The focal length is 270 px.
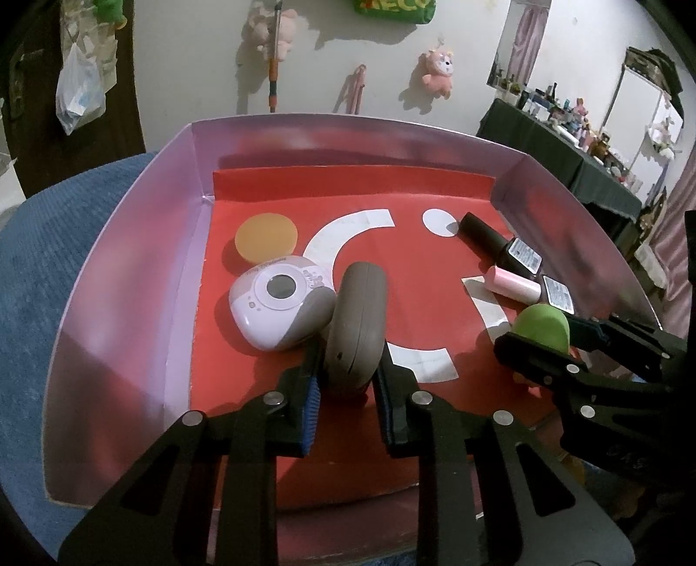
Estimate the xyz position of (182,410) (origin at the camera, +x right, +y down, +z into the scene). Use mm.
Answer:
(-75, 61, 97)

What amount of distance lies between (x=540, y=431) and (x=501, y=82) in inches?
64.59

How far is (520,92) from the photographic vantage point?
95.4 centimetres

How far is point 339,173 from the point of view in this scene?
196 millimetres

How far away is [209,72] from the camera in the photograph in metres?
0.802

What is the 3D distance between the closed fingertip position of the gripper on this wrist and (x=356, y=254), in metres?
0.067

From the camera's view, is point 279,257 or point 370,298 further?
point 279,257

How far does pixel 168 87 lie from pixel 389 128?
1270 millimetres

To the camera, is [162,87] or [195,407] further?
[162,87]

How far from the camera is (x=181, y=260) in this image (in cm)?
14.5

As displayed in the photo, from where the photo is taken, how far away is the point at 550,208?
0.195 m

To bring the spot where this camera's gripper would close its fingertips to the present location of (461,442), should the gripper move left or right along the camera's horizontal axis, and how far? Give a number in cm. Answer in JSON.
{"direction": "right", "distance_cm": 3.1}

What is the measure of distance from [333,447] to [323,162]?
0.187m

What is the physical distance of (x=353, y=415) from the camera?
110 mm

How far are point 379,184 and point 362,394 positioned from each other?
0.162 m

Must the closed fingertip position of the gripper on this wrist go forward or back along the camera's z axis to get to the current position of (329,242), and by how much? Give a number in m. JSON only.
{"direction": "forward", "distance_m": 0.047}

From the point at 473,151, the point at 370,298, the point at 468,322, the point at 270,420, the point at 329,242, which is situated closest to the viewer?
the point at 270,420

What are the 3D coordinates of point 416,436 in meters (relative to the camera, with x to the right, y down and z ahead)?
(0.021, 0.046, 0.066)

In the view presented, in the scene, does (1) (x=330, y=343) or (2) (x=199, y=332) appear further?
(2) (x=199, y=332)

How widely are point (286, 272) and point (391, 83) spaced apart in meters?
1.283

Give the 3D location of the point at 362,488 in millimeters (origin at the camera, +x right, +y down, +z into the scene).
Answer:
(7, 89, 88)

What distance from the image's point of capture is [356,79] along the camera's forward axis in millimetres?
950

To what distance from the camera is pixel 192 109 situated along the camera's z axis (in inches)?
35.95

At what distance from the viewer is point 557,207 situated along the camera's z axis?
0.187 meters

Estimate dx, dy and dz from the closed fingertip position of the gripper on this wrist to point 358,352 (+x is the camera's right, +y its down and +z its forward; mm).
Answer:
(4, -11, -47)

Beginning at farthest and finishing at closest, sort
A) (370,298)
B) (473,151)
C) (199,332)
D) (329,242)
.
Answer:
1. (473,151)
2. (329,242)
3. (199,332)
4. (370,298)

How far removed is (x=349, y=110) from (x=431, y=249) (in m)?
1.178
